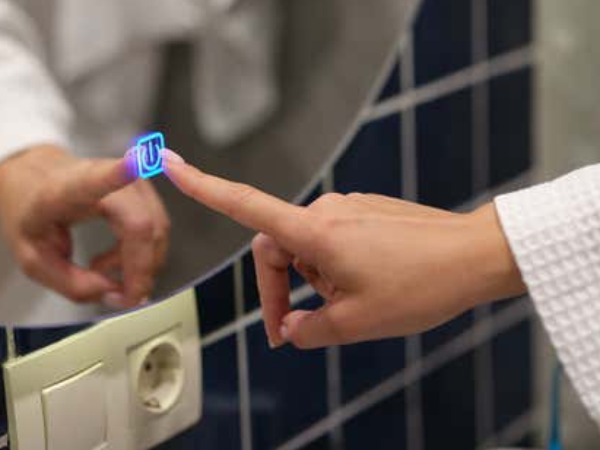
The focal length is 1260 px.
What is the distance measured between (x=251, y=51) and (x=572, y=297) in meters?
0.35

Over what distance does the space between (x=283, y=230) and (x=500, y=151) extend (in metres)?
0.54

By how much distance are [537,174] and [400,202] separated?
0.53 metres

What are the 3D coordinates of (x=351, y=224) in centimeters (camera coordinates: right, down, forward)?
(3, 0, 73)

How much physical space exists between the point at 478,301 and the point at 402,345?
0.35 m

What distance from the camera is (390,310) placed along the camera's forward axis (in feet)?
2.42

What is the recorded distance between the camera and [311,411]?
1.02 meters

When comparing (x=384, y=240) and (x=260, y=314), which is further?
(x=260, y=314)

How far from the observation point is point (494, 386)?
128cm

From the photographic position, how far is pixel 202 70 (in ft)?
3.12

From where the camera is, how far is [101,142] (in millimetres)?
839

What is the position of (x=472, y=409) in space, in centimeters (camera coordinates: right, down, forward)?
(17, 18, 124)

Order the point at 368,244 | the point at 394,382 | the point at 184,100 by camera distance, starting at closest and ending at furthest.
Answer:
the point at 368,244
the point at 184,100
the point at 394,382

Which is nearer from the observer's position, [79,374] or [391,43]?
[79,374]

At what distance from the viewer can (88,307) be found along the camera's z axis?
2.66 feet

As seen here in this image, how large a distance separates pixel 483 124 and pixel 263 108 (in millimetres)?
281

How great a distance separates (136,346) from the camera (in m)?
0.83

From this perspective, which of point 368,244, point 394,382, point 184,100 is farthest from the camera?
point 394,382

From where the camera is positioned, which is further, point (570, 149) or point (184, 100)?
point (570, 149)

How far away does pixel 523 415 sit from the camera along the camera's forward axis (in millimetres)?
1339

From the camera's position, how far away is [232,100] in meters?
0.97

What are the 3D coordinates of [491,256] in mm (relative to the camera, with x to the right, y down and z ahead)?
(115, 19, 760)

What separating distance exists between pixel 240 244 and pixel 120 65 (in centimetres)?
15
